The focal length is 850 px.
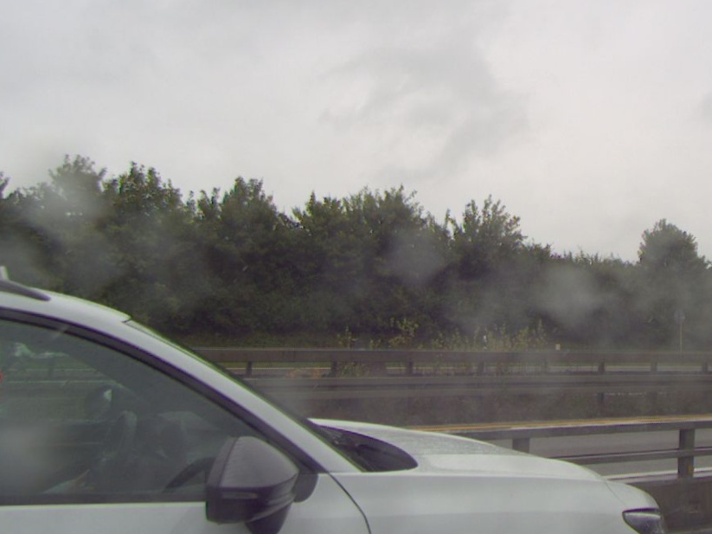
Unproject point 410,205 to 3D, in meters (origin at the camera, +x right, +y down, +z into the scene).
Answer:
(2.84, -2.95, 43.10)

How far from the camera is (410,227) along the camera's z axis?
136ft

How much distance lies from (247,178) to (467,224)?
11729 mm

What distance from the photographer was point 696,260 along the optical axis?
1957 inches

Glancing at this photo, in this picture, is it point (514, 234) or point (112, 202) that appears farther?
point (514, 234)

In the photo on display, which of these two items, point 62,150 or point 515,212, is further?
point 515,212

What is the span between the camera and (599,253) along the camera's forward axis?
164 feet

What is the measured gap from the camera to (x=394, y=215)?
4143cm

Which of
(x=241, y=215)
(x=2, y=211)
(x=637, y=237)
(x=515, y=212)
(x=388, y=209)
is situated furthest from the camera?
(x=637, y=237)

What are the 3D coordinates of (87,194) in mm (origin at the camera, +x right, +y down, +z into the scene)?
(-11056, -2861, 37727)

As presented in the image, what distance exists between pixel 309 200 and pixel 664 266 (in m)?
22.1

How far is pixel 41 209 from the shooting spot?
36.9 meters

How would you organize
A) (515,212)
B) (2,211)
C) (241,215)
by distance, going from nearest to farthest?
1. (2,211)
2. (241,215)
3. (515,212)

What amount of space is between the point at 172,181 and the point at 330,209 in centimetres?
731

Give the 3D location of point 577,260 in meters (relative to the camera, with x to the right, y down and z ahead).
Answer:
(12.60, -0.38, 47.37)

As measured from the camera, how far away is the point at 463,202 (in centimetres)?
4670

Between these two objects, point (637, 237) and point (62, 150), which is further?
point (637, 237)

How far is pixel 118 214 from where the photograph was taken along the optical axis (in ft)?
124

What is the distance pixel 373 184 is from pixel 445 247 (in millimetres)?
4784

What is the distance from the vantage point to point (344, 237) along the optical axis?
135ft

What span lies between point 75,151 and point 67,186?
159 cm

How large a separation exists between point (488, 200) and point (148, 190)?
1796 centimetres

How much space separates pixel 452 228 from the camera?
144 ft
